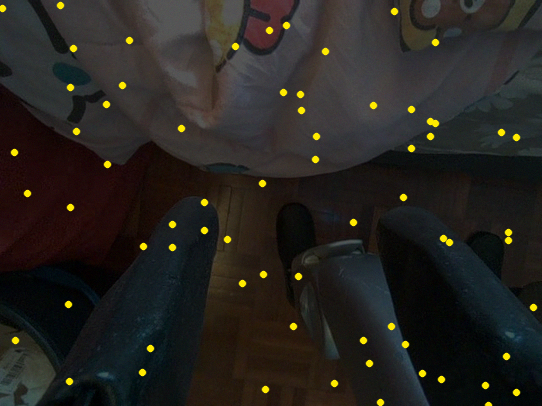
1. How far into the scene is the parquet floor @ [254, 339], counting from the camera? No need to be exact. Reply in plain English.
Roughly 68 centimetres.
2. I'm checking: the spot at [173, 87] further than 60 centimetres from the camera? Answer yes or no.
no
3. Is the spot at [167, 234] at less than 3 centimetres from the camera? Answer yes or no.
no
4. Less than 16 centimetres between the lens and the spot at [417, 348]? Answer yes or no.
yes
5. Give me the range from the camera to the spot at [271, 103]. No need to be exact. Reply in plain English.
It's about 24 centimetres away.
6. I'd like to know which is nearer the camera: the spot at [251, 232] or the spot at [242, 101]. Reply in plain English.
The spot at [242, 101] is closest.
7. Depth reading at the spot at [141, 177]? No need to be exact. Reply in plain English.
It's 64 centimetres away.
